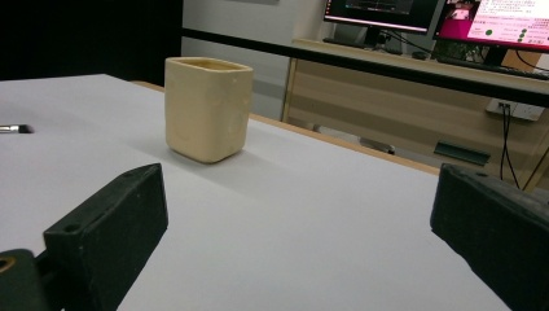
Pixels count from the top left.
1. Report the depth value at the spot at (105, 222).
That's 2.4 inches.
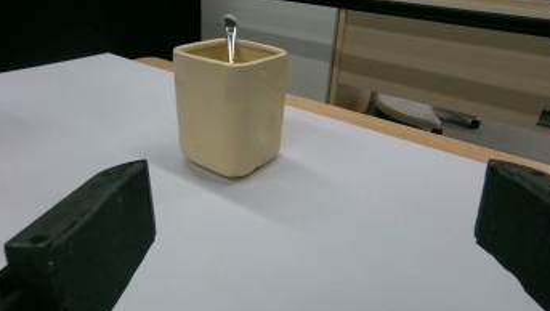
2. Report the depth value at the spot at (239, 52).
That's 13.7 inches.
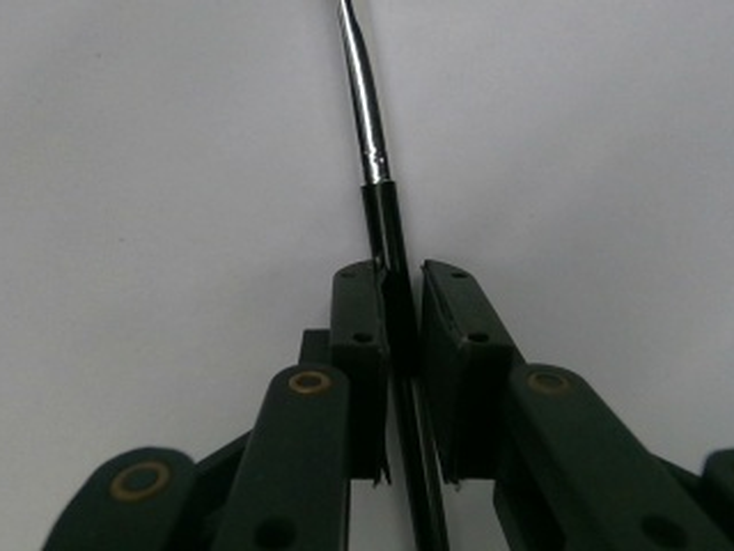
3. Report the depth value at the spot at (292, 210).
That's 4.3 inches.
